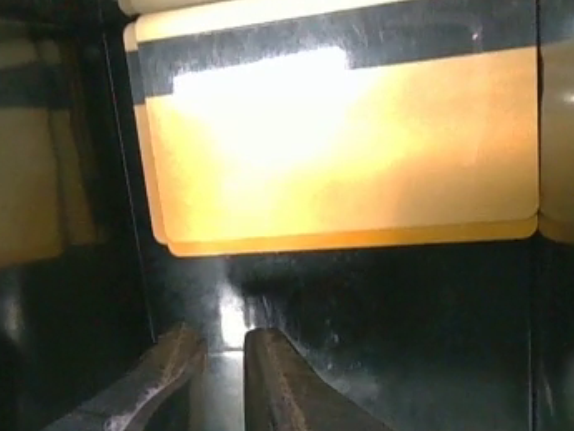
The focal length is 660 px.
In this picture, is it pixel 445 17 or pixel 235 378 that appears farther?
pixel 235 378

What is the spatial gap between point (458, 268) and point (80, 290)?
0.09m

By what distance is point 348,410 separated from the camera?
9.3 centimetres

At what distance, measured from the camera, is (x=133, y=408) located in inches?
3.52

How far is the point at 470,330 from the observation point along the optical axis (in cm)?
16.5

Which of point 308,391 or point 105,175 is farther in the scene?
point 105,175

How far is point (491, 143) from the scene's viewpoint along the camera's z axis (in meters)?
0.15

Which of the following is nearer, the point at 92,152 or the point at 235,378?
the point at 92,152

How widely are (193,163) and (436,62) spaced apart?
0.194ft

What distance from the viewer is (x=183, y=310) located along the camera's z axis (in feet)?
0.58

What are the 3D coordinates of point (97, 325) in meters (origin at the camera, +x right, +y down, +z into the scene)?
(-0.044, 0.026, 0.149)

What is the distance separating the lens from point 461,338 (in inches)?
6.53

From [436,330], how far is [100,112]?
99 mm

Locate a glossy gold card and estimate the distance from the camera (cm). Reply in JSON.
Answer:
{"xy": [346, 157], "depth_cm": 15.1}

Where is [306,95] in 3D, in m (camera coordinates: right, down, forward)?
(0.004, -0.027, 0.149)

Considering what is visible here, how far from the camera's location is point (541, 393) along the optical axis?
15.8cm

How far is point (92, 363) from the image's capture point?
145 mm

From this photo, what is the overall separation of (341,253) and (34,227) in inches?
2.97
